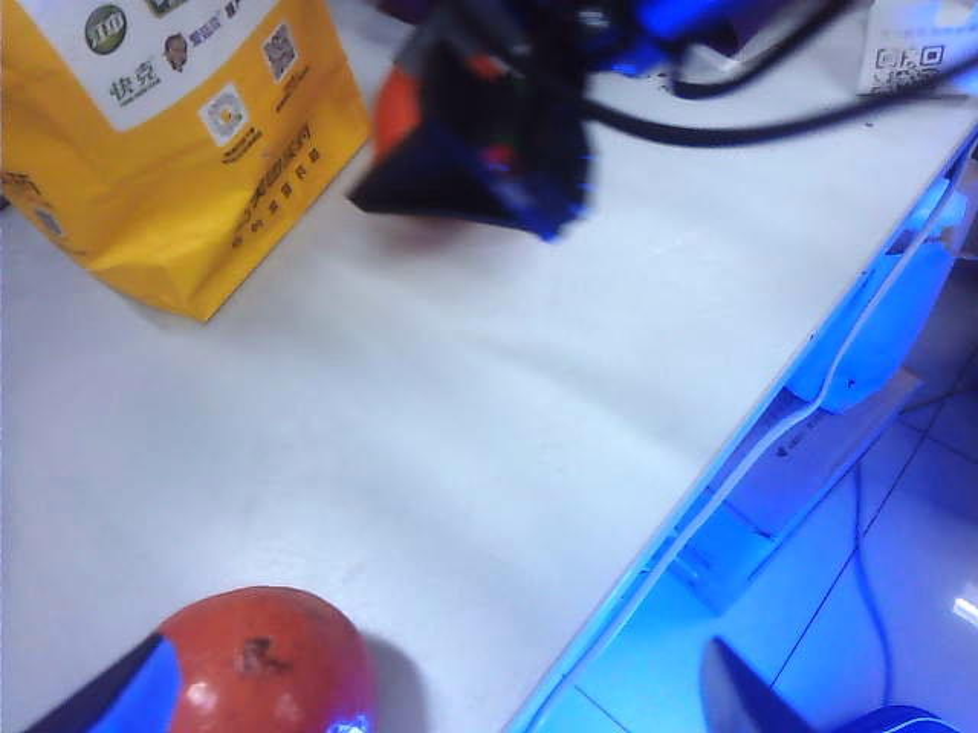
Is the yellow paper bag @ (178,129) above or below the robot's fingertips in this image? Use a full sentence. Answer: The yellow paper bag @ (178,129) appears above the robot's fingertips in the image.
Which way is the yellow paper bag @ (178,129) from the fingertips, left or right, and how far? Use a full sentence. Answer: The side offset from the fingertips to the yellow paper bag @ (178,129) works out to 0.117 metres to the left.
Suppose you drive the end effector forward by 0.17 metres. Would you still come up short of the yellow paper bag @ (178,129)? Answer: Yes.
